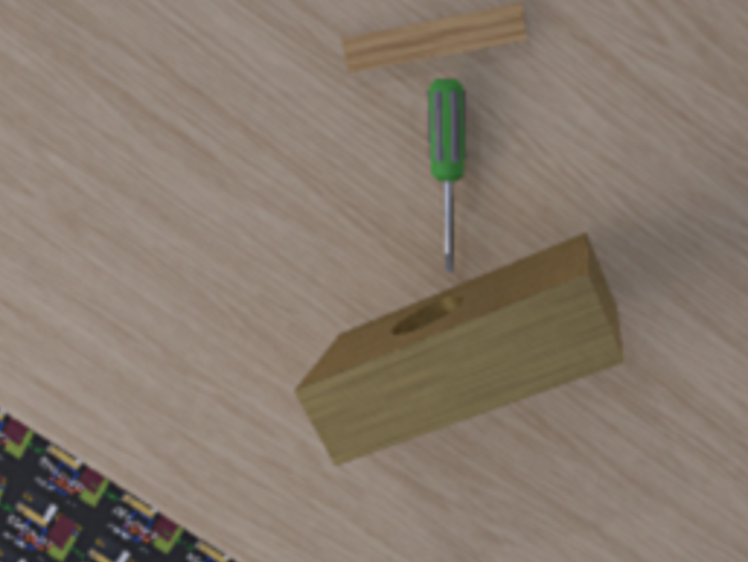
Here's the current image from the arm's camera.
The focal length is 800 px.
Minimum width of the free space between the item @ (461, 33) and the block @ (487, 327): 93 mm
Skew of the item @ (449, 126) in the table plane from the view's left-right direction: 87 degrees
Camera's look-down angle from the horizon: 69 degrees
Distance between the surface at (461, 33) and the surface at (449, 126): 41 mm
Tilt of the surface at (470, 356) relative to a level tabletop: 0 degrees
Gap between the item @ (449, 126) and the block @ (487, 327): 9 mm
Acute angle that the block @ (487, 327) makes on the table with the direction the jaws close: 25 degrees
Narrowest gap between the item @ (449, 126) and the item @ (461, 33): 9 mm
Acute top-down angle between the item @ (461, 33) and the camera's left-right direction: 12 degrees
